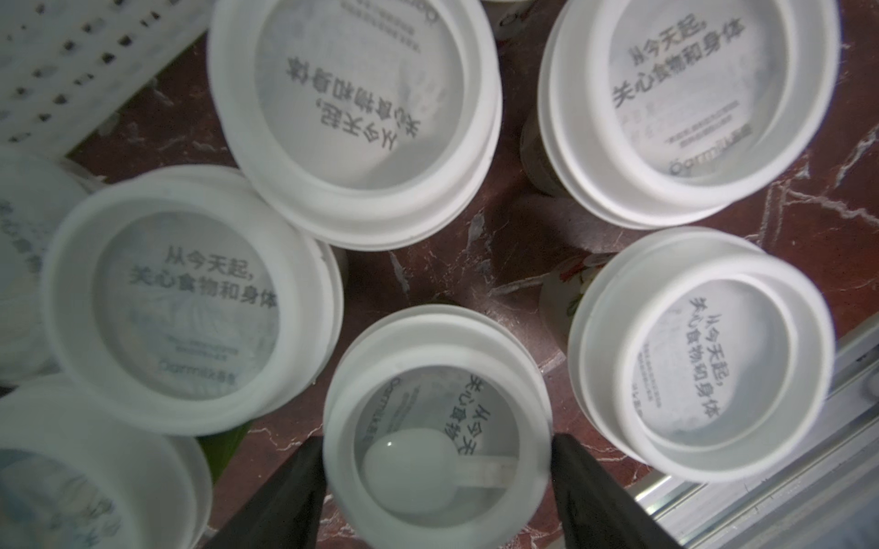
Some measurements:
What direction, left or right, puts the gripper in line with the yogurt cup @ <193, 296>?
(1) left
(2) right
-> 1
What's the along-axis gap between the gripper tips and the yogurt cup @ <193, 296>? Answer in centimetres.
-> 1.5 cm.
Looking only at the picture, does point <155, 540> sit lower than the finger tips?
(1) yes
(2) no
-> 1
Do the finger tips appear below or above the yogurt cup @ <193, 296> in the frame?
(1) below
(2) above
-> 1
